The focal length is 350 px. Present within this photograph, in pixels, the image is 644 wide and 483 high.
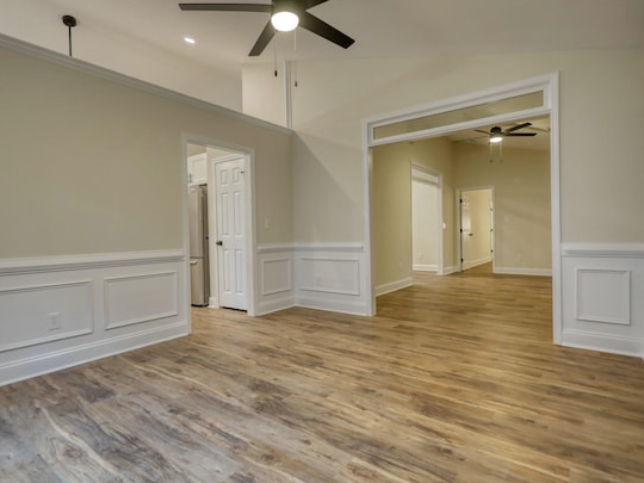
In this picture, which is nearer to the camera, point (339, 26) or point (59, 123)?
point (59, 123)

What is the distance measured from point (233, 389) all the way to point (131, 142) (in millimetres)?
2432

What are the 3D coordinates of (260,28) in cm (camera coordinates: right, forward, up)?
(-69, 385, 237)

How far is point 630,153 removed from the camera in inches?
120

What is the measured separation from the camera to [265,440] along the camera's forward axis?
5.97ft

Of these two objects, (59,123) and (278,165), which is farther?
(278,165)

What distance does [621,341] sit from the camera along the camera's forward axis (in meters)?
3.11

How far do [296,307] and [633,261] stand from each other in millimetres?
3632

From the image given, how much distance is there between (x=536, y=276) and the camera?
8.01 m

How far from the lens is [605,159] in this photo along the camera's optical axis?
3138 mm

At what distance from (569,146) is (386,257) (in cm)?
333

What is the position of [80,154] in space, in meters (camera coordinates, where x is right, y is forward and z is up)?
(-2.05, 2.88, 0.74)

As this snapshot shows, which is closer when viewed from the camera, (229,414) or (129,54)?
(229,414)

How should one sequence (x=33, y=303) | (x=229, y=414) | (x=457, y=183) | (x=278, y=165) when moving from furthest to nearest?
(x=457, y=183), (x=278, y=165), (x=33, y=303), (x=229, y=414)

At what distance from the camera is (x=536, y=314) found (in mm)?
4540

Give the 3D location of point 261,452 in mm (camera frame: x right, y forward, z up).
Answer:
(-299, 1721, -1035)

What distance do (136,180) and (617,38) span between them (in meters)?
4.27

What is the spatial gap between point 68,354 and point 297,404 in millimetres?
2039

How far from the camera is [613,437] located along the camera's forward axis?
1895mm

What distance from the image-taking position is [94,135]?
2.97 metres

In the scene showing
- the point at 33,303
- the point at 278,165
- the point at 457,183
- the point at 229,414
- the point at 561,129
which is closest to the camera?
the point at 229,414

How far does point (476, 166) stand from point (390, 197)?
3787 mm

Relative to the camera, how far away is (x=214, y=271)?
513 cm
